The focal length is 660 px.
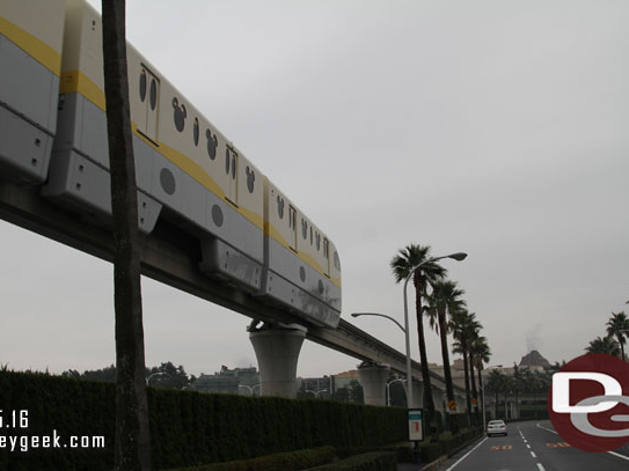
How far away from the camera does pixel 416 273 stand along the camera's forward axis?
140 ft

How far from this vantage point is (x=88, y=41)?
14.6m

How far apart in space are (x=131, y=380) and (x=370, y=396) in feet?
203

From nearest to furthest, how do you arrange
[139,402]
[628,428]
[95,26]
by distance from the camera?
[139,402] < [95,26] < [628,428]

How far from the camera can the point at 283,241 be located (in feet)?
91.6

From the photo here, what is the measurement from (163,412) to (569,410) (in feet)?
186

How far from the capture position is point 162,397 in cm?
1670

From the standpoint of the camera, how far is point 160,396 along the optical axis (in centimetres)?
1662

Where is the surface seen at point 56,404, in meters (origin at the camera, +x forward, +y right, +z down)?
(12.29, -4.86, 3.18)

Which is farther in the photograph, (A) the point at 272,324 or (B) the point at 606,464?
(A) the point at 272,324

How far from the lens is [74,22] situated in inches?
581

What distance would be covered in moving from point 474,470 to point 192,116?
16096 millimetres

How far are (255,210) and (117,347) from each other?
16790 millimetres

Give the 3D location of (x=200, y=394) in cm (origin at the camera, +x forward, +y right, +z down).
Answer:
(1902, -329, 460)

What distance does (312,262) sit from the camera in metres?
32.3

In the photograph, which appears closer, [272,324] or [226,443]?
[226,443]

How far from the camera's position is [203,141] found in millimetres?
19925

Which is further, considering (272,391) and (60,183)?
(272,391)

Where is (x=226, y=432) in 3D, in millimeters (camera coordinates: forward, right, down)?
(19938, -2675, 5980)

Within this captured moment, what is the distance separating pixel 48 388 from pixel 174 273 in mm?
10469

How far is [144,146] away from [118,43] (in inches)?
292

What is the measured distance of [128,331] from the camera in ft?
26.5

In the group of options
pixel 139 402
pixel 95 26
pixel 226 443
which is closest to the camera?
pixel 139 402
